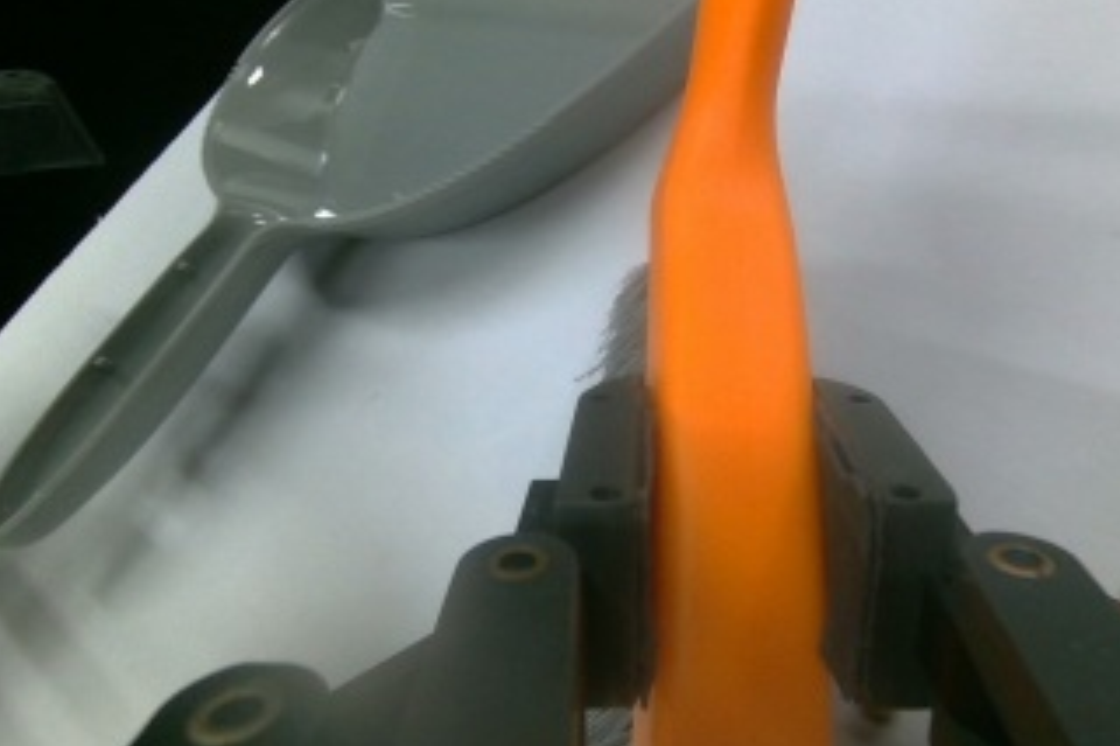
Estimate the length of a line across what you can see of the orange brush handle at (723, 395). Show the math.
True span: about 1.8 cm
Edges: (656, 395), (810, 395)
Span in pixels = 810 - 656 = 154 px
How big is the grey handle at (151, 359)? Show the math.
True span: about 10.2 cm
Edges: (0, 540), (265, 223)
Span in pixels = sqrt((265 - 0)^2 + (540 - 223)^2) = 413 px
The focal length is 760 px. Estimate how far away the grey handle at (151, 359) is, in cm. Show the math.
Distance = focal length * true span / span in pixels = 760 * 10.2 / 413 = 18.8 cm
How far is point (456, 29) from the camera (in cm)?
28.0
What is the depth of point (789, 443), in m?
0.086
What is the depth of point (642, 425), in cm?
9.0
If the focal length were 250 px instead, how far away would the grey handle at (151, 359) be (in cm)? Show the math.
Distance = focal length * true span / span in pixels = 250 * 10.2 / 413 = 6.2 cm
